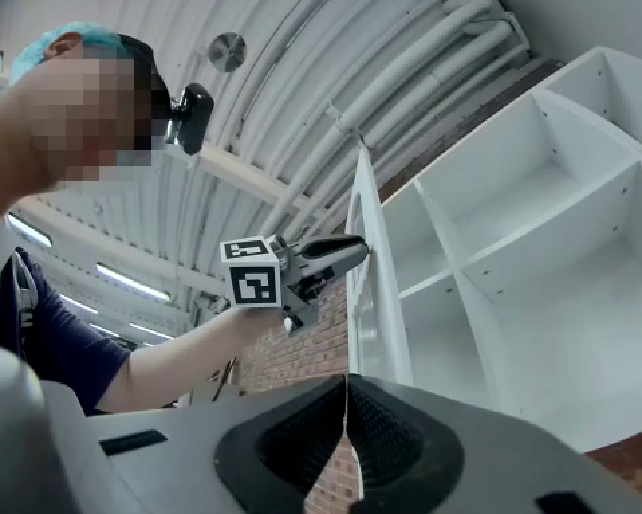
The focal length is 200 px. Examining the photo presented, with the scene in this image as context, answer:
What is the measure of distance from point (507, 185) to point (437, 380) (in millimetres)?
624

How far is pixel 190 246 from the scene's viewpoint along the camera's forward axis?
92.05 inches

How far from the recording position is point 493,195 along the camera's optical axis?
49.1 centimetres

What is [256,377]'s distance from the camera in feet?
5.810

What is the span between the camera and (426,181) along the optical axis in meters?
0.505

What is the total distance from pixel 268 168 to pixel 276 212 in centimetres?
43.5

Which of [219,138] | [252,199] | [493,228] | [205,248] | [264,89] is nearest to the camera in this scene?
[493,228]

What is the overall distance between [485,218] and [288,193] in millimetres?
1102

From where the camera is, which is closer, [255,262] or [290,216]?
[255,262]

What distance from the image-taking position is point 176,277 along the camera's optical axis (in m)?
2.611

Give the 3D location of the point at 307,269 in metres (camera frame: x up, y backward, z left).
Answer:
(-0.016, -0.265, 0.018)

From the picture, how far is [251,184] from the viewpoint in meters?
1.478

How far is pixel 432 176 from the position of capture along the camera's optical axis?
1.613 feet

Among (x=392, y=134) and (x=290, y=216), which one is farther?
(x=290, y=216)

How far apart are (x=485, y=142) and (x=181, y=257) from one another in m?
3.167

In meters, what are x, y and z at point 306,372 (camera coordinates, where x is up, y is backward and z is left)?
(-0.696, -1.122, 0.103)

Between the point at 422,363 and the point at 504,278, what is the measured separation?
33.1 centimetres

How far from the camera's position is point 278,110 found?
1217mm

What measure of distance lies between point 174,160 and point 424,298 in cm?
204.9

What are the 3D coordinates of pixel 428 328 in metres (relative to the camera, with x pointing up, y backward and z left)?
(-0.209, -0.521, -0.313)

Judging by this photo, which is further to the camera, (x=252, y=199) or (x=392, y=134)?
(x=252, y=199)

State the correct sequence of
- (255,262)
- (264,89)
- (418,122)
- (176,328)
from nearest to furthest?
(255,262) → (418,122) → (264,89) → (176,328)

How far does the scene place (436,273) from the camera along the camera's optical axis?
585mm
